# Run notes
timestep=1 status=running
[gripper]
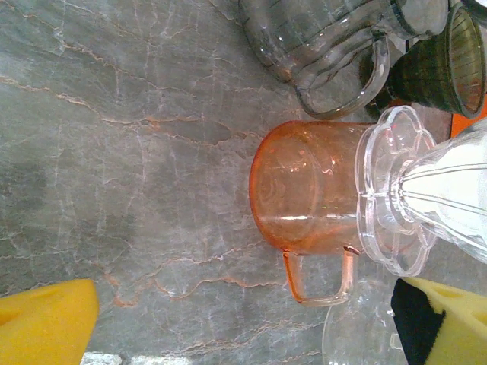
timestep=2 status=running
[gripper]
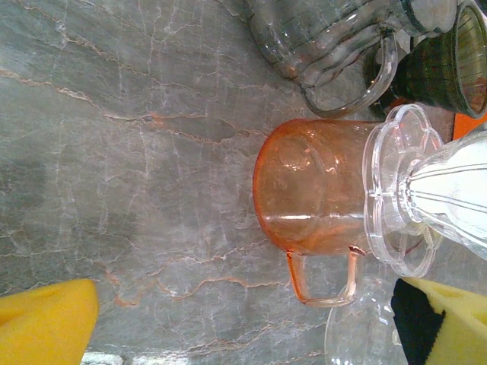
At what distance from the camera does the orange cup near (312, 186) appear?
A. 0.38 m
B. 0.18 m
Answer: B
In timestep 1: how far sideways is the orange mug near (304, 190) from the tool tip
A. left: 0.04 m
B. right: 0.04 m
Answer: B
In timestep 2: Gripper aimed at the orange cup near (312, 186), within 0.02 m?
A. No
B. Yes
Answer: A
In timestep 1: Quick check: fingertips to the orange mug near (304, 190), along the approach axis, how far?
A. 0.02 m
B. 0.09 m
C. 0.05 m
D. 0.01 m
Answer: B
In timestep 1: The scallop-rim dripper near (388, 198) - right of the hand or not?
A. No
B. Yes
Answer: B
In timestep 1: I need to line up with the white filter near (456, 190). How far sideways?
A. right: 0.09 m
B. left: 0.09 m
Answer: A
